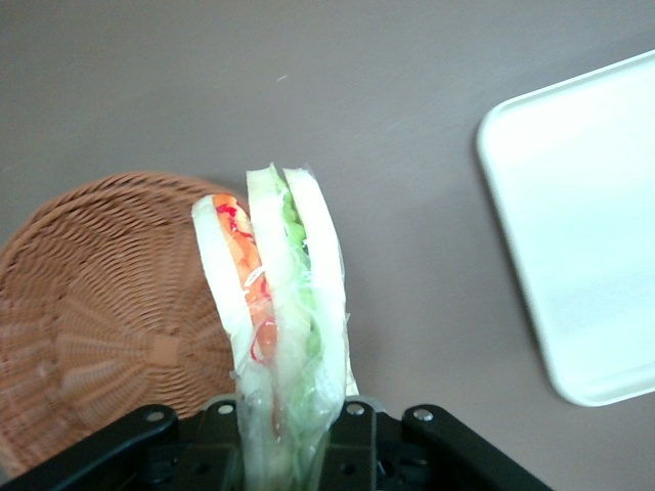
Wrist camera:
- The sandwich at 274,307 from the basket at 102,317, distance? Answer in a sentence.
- The vector from the sandwich at 274,307 to the basket at 102,317 has a length of 11.2 in.
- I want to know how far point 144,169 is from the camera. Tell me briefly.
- Point 144,169 appears at a camera distance of 14.0 in.
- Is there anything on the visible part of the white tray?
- No, it's empty.
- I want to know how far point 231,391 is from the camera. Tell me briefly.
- Point 231,391 sits 13.4 in from the camera.
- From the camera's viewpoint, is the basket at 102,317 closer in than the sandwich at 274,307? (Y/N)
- N
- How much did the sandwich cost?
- I can't tell the sandwich's price from the photo.
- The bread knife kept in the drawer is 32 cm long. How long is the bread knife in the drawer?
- The bread knife is 32 cm long.
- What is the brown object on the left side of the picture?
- A woven basket.
